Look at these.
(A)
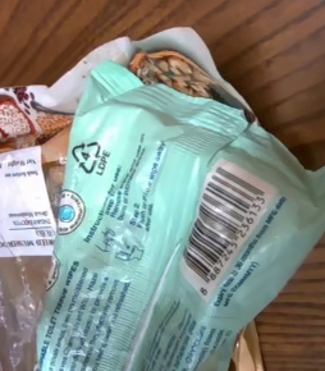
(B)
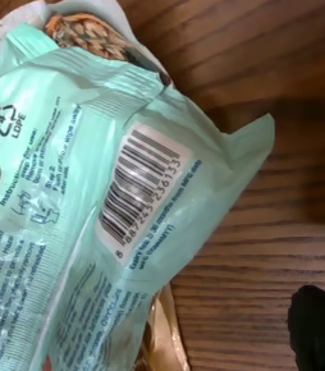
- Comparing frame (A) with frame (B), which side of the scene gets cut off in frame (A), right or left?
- Right
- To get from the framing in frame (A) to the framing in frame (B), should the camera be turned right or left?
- Right
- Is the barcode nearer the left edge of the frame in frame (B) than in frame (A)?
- Yes
